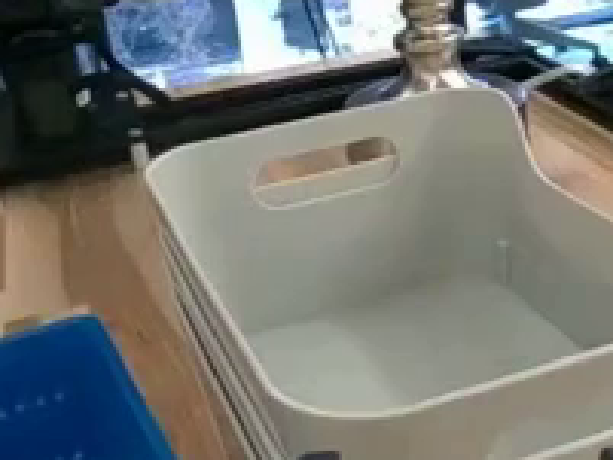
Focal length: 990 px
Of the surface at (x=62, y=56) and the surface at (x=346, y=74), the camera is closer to the surface at (x=62, y=56).
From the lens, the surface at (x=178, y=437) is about 42 cm away.
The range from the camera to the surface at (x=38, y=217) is 69 cm.
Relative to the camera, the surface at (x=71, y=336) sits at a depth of 39 cm.
